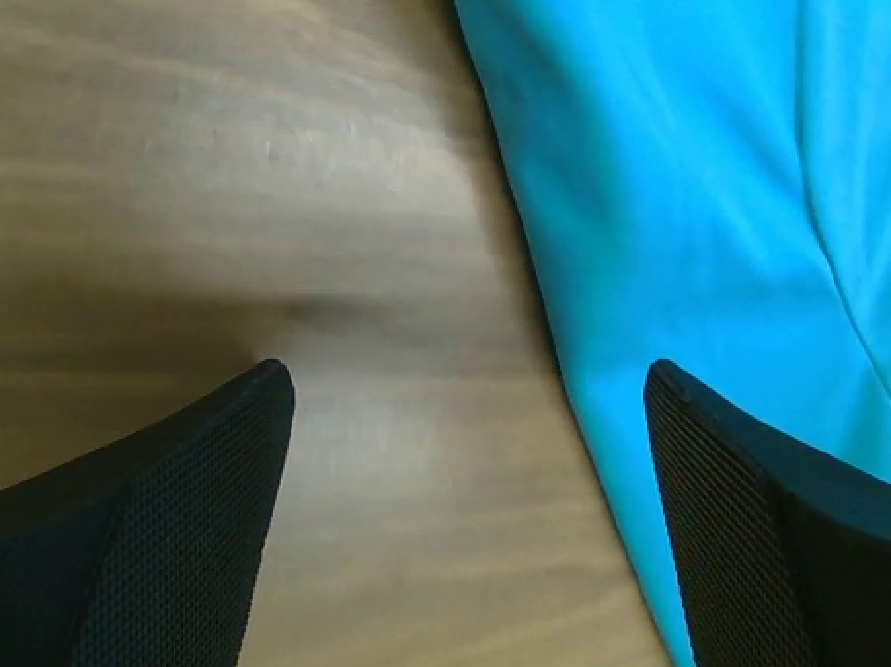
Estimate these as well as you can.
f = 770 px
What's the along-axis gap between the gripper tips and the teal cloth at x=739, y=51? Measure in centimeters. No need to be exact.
About 9 centimetres along the axis.
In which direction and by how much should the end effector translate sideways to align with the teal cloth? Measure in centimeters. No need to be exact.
I'd say 7 centimetres to the right.
